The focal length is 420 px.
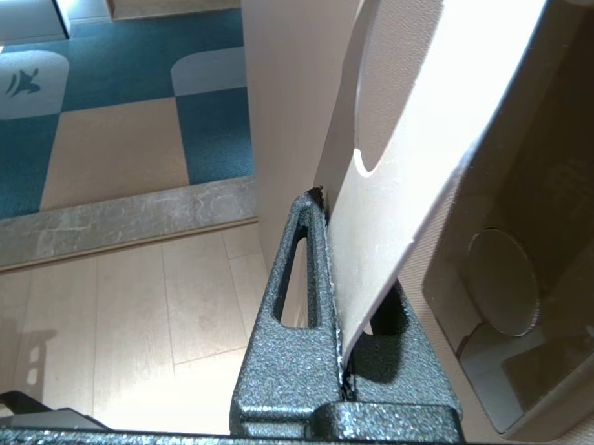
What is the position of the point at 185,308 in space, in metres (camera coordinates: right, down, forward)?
(-0.325, 0.247, 1.191)

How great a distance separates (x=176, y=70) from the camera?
2.247 meters

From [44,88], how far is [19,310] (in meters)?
1.456

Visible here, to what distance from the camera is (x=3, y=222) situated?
4.719 ft

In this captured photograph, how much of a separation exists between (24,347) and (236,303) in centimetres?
58.7

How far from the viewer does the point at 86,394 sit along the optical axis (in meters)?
1.022

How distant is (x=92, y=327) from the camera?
3.787 feet

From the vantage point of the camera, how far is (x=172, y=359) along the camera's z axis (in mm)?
1084

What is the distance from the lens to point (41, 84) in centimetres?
218.5

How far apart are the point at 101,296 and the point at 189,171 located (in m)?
0.598

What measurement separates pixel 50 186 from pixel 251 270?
0.908 metres

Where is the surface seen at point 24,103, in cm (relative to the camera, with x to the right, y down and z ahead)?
(-137.1, -60.1, 204.3)

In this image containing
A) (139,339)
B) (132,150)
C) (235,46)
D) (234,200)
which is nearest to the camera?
(139,339)

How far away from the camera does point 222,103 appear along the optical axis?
78.17 inches

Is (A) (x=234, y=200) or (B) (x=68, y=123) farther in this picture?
(B) (x=68, y=123)

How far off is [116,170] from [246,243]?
0.681m

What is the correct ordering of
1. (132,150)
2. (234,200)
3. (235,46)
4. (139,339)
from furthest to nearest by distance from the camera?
1. (235,46)
2. (132,150)
3. (234,200)
4. (139,339)

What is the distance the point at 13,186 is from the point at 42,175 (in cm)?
10.9

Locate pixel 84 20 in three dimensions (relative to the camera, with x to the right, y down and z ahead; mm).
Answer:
(-1420, -1347, 2722)

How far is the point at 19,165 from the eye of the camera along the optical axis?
1.682 metres

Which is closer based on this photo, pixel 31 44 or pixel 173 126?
pixel 173 126

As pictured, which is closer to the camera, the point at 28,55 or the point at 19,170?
the point at 19,170

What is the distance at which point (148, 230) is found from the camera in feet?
4.574
